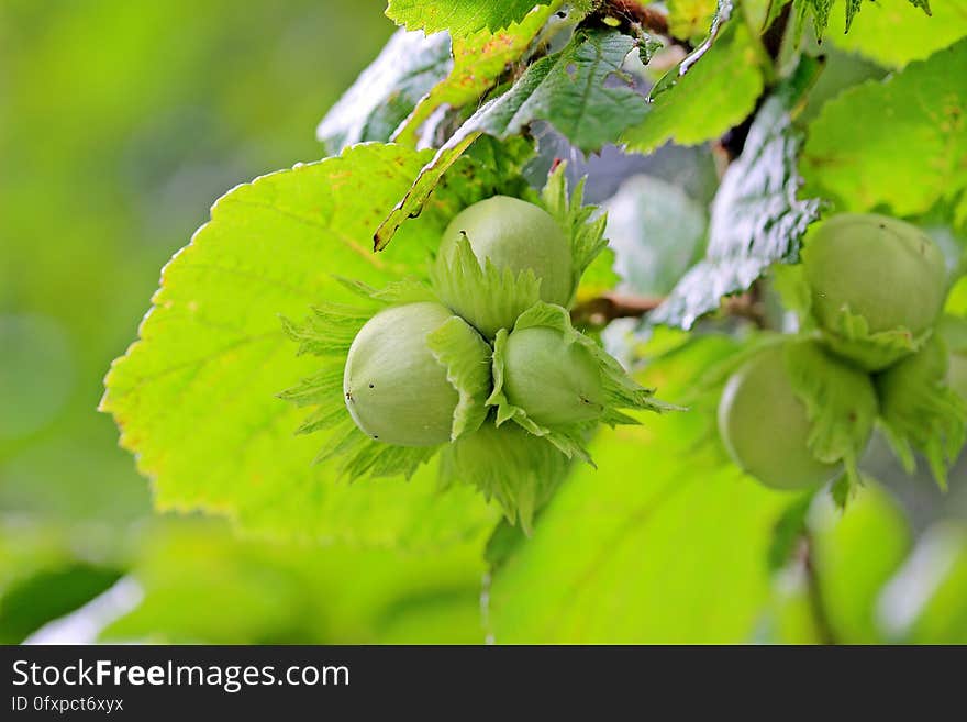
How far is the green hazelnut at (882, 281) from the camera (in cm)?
50.5
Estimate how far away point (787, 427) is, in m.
0.51
